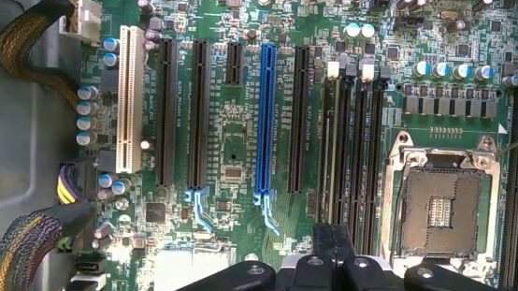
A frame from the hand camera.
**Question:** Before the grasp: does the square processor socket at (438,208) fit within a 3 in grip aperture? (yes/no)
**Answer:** Yes.

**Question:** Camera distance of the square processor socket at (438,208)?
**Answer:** Approximately 9.3 in.

